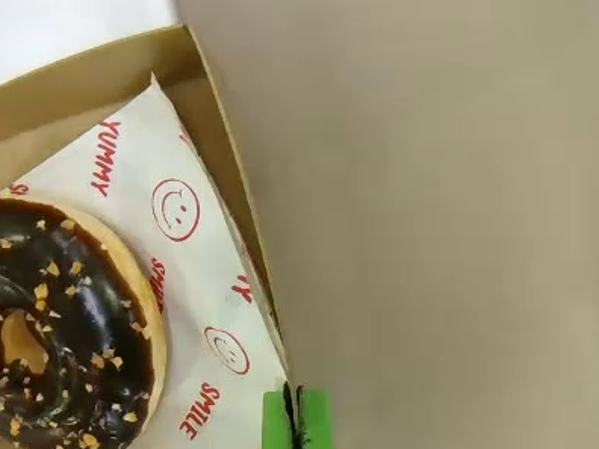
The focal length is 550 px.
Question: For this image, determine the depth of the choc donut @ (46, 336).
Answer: Around 145 mm.

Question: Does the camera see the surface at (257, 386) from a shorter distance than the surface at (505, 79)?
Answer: Yes.

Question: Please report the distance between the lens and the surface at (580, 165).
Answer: Around 298 mm.

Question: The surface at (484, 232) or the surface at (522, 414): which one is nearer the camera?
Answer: The surface at (484, 232).

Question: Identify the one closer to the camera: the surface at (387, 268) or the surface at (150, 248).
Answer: The surface at (150, 248).

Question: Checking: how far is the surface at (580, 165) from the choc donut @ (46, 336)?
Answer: Around 294 mm.

